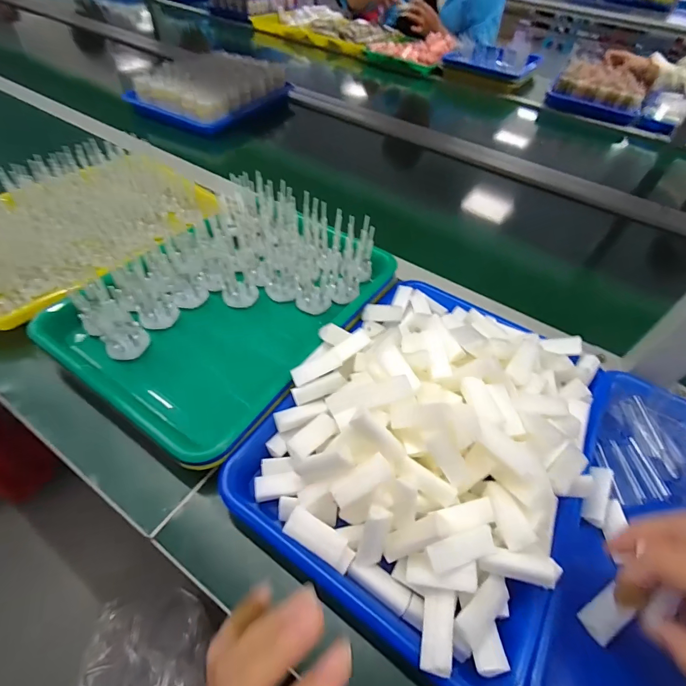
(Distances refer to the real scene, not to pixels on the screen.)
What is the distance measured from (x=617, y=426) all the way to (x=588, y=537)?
0.11 m

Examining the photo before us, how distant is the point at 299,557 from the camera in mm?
273

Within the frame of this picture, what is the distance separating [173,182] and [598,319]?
1305 mm

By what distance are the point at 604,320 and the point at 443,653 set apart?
51.95 inches

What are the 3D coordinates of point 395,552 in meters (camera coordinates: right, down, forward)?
(0.037, 0.149, 0.274)

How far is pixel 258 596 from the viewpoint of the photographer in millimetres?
217

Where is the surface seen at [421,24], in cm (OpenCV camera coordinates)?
(26.5, -106.7, 129.2)

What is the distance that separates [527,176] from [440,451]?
676 millimetres

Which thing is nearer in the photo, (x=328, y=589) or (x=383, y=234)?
(x=328, y=589)

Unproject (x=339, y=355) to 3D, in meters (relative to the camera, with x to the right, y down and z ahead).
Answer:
(-0.003, 0.011, 0.350)

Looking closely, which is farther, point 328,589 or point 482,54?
point 482,54

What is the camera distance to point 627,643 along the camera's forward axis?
268 mm

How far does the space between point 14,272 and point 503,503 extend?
1.771ft

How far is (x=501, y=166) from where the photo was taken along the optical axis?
76.8 cm

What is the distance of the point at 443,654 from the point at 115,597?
81.2 cm

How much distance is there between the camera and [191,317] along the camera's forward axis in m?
0.43

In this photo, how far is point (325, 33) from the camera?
1.22 meters

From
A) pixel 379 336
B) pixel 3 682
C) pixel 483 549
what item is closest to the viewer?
pixel 483 549

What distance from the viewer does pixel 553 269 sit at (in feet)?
4.29

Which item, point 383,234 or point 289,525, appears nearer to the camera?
point 289,525

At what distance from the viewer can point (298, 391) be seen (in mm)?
338

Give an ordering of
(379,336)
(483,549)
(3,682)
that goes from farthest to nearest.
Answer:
(3,682), (379,336), (483,549)

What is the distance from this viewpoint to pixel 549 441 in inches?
11.93
